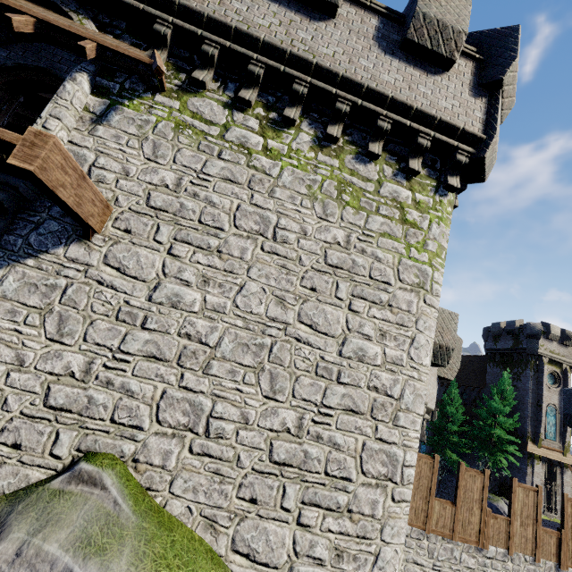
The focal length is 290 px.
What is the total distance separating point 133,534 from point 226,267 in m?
3.95

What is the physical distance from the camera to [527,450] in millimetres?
30578

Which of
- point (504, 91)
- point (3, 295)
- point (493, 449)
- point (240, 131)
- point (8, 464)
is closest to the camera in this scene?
point (8, 464)

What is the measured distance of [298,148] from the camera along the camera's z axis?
20.2 feet

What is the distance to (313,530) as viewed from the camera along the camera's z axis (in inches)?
179

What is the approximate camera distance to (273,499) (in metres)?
4.54

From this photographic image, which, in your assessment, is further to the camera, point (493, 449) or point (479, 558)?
point (493, 449)

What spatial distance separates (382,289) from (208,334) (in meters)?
3.49

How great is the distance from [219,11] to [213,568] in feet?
32.7

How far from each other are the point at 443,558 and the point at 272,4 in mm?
15552

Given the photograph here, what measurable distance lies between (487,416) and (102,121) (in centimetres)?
3860

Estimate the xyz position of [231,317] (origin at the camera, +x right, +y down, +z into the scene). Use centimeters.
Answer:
(-97, 56, 507)

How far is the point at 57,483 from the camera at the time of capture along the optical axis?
382 cm

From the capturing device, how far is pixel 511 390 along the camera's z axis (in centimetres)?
3017

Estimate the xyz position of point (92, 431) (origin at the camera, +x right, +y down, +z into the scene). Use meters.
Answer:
(-2.90, 2.18, 4.29)

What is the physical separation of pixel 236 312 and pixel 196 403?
1614 mm

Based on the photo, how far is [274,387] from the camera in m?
4.93

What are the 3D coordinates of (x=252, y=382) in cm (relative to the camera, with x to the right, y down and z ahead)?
(-57, 166, 488)

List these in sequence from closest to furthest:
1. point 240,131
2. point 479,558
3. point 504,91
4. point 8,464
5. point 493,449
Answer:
1. point 8,464
2. point 240,131
3. point 504,91
4. point 479,558
5. point 493,449

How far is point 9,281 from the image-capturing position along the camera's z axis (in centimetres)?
454

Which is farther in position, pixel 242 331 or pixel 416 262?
pixel 416 262

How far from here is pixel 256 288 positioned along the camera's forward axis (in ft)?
17.3
